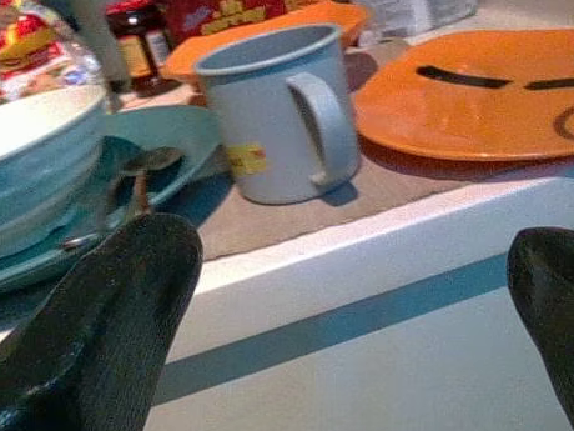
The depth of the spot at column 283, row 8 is 51.5 cm.
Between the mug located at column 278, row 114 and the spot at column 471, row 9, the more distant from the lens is the spot at column 471, row 9.
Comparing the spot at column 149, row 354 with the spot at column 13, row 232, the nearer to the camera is the spot at column 149, row 354.
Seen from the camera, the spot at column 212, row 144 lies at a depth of 30.1 cm.
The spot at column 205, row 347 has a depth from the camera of 24.6 cm.
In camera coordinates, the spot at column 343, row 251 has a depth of 23.5 cm.
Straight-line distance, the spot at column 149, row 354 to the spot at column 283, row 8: 49.3 cm.
